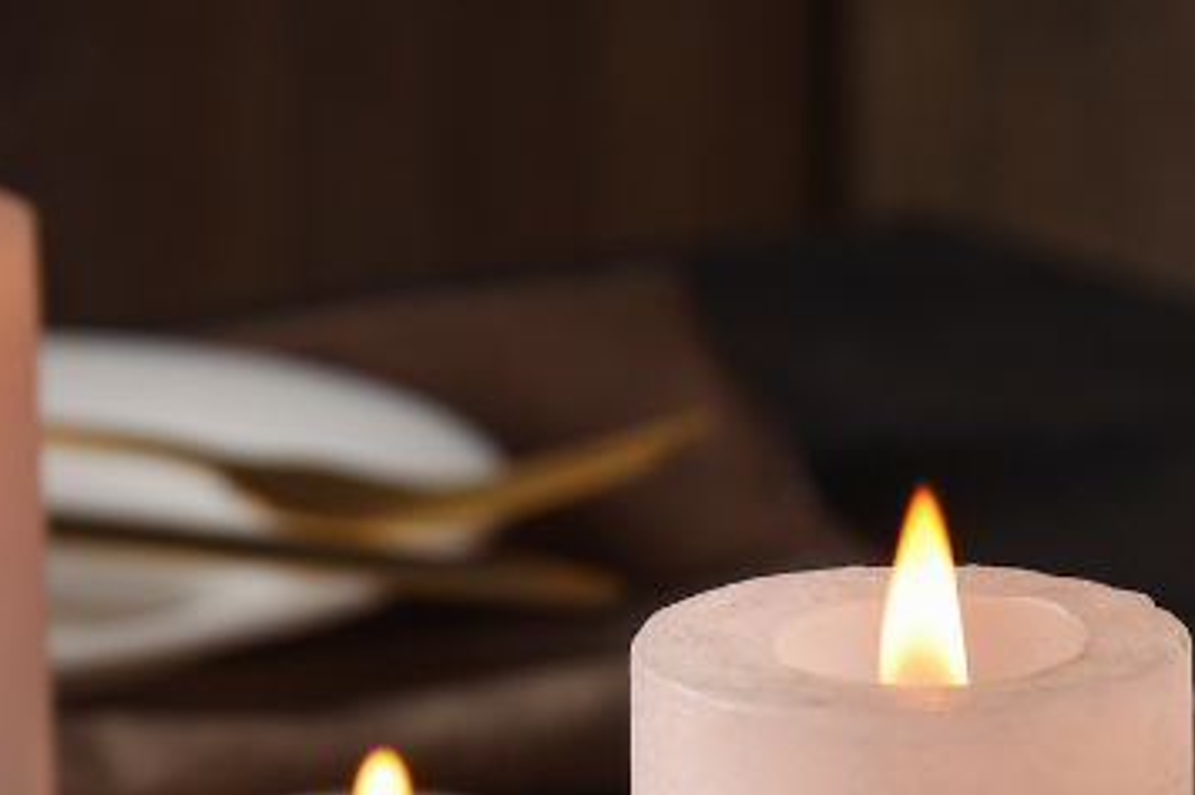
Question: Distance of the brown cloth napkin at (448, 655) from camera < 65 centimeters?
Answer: No

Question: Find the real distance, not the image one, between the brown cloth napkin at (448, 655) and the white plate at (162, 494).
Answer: 71 millimeters

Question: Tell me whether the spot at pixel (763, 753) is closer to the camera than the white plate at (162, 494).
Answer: Yes

